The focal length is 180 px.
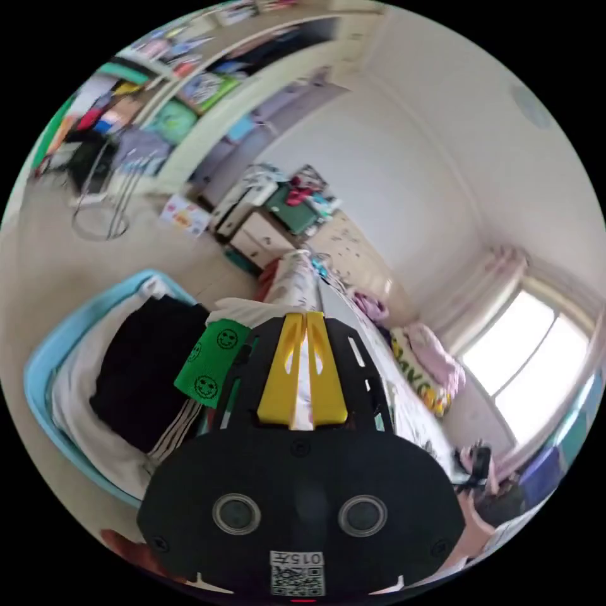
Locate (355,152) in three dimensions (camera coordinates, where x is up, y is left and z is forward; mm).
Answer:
(1866, -598, 1570)

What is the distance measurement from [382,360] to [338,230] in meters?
1.595

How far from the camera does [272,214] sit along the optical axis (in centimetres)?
166.1

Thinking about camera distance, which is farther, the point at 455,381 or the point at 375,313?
the point at 375,313

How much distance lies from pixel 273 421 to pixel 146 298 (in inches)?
22.61

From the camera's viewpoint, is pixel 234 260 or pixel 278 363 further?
pixel 234 260

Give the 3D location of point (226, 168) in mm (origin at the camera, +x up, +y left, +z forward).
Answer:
(1671, 946, 1596)

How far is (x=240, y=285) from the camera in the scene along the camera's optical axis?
4.695 feet

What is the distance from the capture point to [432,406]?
1.232m

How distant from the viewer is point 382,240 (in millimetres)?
2102

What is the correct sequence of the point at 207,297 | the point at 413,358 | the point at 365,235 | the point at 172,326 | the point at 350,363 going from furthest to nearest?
the point at 365,235, the point at 413,358, the point at 207,297, the point at 172,326, the point at 350,363

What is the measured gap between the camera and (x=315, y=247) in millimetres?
2040

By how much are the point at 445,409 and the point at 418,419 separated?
1231 millimetres

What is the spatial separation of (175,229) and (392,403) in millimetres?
1904

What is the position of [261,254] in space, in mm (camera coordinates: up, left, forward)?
(507, 418, 1573)

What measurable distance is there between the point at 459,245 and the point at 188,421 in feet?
11.176

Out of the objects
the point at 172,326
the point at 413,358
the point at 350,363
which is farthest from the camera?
the point at 413,358

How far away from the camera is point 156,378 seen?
25.9cm

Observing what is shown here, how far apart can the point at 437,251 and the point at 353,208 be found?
1.441m

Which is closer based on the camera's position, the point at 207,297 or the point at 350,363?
the point at 350,363

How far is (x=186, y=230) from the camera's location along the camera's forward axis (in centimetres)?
125.8

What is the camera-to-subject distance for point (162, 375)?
0.274 metres

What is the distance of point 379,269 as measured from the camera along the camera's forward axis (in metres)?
2.265
